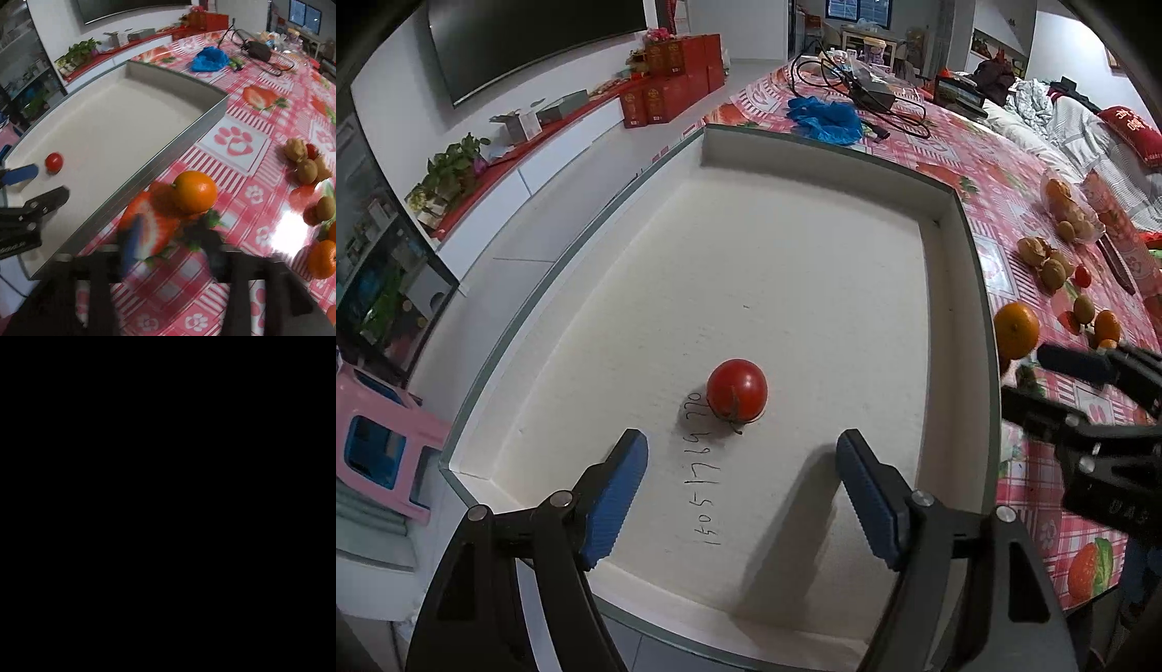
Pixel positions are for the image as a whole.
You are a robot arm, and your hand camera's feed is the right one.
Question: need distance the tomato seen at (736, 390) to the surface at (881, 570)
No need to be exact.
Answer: 94 millimeters.

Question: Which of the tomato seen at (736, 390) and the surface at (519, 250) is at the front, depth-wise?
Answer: The tomato seen at (736, 390).

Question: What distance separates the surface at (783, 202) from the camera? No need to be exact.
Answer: 201 millimeters.

